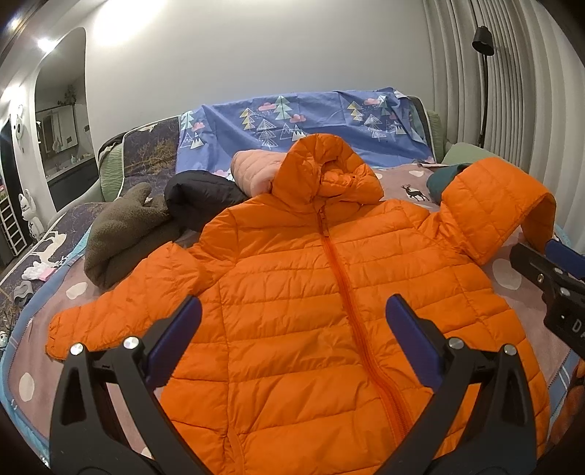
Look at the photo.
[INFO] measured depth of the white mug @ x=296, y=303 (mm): white mug not found
[INFO] pink puffer position in the image: x=252, y=172
[INFO] camera-to-spot at pixel x=287, y=130 distance (mm): 1123
[INFO] pixel of the teal garment: x=442, y=179
[INFO] the spot at pixel x=358, y=126 or the spot at pixel x=174, y=286 in front: spot at pixel x=174, y=286
[INFO] brown fleece position in the image: x=117, y=234
